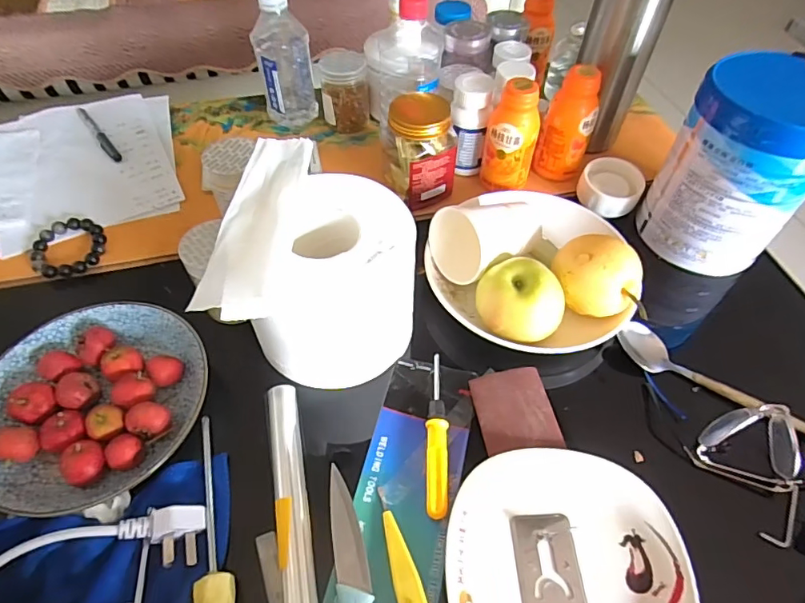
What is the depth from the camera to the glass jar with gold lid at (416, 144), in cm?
53.8
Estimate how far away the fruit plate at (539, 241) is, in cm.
46.5
